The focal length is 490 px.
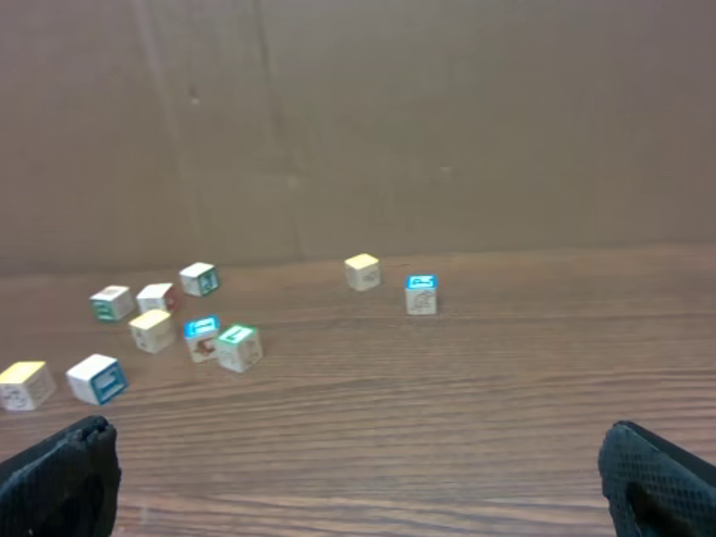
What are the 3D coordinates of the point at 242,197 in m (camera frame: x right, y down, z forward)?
(-0.150, -0.092, 0.633)

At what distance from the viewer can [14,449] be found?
38.4 cm

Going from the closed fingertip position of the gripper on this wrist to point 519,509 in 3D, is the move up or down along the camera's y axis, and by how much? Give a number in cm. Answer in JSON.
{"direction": "down", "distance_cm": 10.8}

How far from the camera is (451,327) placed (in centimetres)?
46.7

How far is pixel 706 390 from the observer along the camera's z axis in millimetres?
348

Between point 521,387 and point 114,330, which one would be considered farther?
point 114,330

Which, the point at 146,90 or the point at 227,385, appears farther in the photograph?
the point at 146,90

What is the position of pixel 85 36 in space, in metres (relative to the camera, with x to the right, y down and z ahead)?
(-0.323, -0.276, 0.576)

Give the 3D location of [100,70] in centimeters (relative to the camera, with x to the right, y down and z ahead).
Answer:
(-31.3, -24.1, 59.2)

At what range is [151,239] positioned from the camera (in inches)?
26.95

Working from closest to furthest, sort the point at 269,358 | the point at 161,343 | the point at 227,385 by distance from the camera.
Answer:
the point at 227,385 → the point at 269,358 → the point at 161,343

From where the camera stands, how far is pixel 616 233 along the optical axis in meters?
0.590

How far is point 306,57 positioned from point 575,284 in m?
0.390

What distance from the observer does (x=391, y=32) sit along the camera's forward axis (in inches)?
20.68

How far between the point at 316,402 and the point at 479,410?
0.421 feet

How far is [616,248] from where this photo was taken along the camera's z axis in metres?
0.580

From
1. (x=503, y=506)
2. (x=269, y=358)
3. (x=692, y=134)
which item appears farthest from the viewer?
(x=692, y=134)

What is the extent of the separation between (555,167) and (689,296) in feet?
0.657

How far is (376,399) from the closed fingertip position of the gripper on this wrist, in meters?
0.301

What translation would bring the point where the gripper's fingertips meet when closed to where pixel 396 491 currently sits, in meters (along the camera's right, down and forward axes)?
(0.022, 0.107, 0.210)

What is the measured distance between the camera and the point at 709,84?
509mm

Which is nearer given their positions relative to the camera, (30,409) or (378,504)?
(378,504)

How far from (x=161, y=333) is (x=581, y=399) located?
389 millimetres

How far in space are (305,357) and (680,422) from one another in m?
0.300

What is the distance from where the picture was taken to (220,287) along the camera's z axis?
61.3cm

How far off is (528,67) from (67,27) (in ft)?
1.766

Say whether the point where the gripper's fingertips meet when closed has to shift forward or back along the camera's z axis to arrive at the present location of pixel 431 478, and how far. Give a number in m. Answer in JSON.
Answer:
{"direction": "forward", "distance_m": 0.216}
